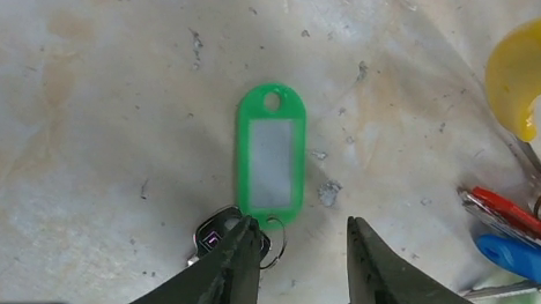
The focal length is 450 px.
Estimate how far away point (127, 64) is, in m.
0.132
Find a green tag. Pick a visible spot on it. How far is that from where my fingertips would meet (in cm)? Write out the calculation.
Where the fingertips would meet: at (304, 230), depth ≈ 14.9 cm
Green tag: at (271, 119), depth ≈ 14.7 cm
Forward = object depth - fingertip depth = 14.7 - 14.9 = -0.2 cm
Right of the fingertips ≈ -1.1 cm
Down from the fingertips ≈ -3.6 cm
Total distance = √(forward² + right² + down²) = √((-0.2)² + (-1.1)² + (-3.6)²) = 3.8 cm
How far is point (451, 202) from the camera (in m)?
0.173
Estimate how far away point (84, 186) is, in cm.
13.9
